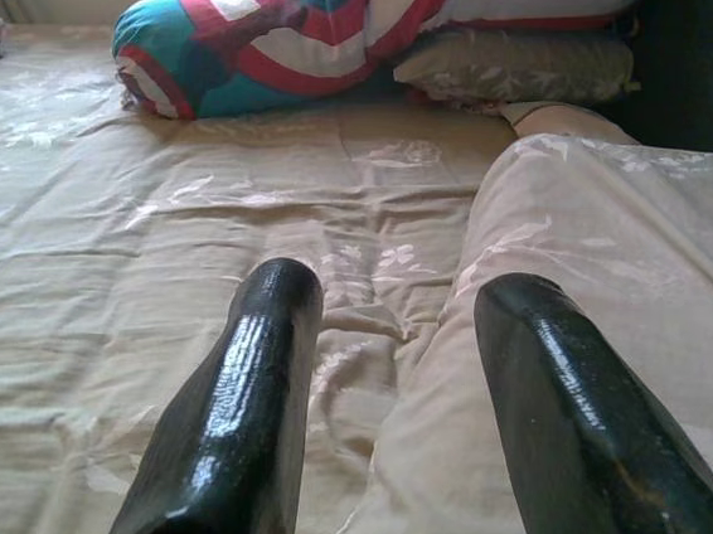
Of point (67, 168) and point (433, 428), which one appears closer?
point (433, 428)

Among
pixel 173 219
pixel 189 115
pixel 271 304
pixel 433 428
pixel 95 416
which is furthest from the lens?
pixel 189 115

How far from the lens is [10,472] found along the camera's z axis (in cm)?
37.6

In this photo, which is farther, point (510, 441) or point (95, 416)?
point (95, 416)

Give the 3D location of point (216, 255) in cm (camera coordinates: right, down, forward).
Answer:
(-16.5, -1.4, 60.3)

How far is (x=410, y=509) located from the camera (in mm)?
258

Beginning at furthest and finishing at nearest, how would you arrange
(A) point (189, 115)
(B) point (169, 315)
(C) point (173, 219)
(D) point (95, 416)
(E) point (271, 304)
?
(A) point (189, 115) > (C) point (173, 219) > (B) point (169, 315) > (D) point (95, 416) > (E) point (271, 304)

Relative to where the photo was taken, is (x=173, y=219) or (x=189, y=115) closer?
(x=173, y=219)

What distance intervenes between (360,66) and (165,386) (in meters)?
0.630

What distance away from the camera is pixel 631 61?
2.833 ft

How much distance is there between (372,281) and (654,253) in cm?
28.3

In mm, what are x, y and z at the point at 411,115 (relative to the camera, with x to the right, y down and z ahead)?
(98, -268, 894)

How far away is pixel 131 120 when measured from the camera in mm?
868

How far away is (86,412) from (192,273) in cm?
19.3

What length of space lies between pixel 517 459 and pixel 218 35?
0.848 metres

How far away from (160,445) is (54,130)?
36.87 inches

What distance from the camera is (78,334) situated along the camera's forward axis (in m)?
0.492

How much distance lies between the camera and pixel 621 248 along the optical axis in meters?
0.440

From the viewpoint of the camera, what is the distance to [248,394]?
6.2cm

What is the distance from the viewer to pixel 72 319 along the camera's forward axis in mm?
509

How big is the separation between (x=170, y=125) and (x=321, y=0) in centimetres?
32.1

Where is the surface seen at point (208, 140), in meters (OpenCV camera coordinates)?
(-0.238, -0.204, 0.821)

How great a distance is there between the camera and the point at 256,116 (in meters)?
0.882
